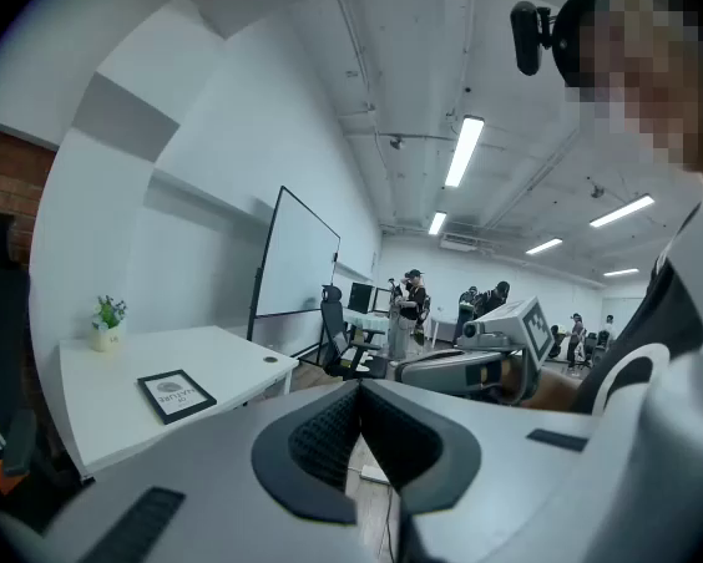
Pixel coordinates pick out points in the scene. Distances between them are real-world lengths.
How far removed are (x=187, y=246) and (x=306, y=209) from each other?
903mm

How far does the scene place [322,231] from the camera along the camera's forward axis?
1802 millimetres

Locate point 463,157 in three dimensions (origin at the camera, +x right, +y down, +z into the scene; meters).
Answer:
(1.264, -1.434, 1.755)

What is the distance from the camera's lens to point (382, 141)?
2177 millimetres

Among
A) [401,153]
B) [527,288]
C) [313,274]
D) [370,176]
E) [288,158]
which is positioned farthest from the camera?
[527,288]

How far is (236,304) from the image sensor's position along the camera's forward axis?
128.7 cm

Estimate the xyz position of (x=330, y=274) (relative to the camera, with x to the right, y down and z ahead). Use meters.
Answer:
(-0.238, -0.080, 2.173)

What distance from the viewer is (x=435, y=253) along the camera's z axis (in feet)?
16.289

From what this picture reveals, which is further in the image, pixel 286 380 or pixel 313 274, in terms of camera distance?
pixel 313 274

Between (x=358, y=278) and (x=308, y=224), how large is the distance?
270.5 cm

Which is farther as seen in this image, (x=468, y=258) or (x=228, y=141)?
(x=468, y=258)

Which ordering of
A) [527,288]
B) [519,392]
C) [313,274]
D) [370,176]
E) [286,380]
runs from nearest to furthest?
[519,392] < [286,380] < [313,274] < [370,176] < [527,288]

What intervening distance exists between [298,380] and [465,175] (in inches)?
151.50

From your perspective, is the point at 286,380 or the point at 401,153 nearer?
the point at 286,380

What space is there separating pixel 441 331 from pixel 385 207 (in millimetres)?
3537

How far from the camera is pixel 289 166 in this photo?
1.376m

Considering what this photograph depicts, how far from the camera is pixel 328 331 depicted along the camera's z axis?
1.540 m

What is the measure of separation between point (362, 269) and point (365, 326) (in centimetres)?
171.8

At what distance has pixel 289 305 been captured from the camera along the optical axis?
1.472 metres

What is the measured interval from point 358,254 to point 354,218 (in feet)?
2.518

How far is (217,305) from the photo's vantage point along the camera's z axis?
112.9cm

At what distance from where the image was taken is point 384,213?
14.302 feet

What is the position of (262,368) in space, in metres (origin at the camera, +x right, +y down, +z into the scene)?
(-0.347, 0.334, 0.652)
